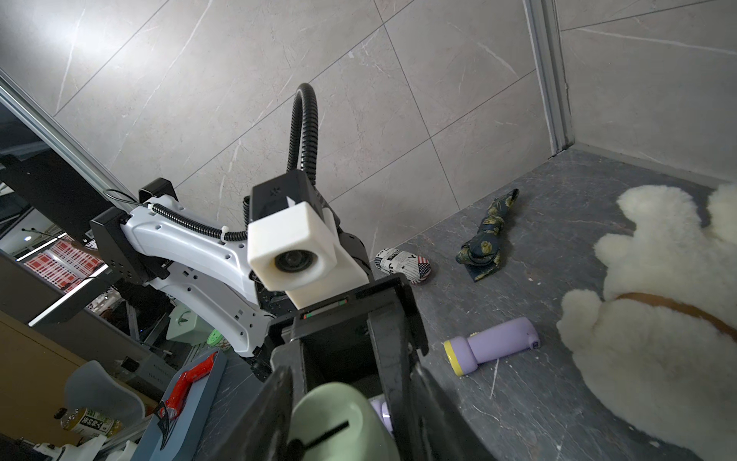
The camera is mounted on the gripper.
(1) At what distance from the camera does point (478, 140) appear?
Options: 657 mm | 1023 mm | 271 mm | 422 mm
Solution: 657 mm
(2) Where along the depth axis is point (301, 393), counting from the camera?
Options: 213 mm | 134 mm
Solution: 134 mm
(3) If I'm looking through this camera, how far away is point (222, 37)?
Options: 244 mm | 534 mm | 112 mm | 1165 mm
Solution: 534 mm
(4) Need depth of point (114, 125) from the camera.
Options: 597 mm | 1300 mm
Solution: 597 mm
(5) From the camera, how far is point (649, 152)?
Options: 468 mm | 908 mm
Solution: 468 mm
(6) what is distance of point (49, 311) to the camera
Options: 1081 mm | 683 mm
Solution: 683 mm
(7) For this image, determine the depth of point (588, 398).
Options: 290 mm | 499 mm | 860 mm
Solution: 290 mm
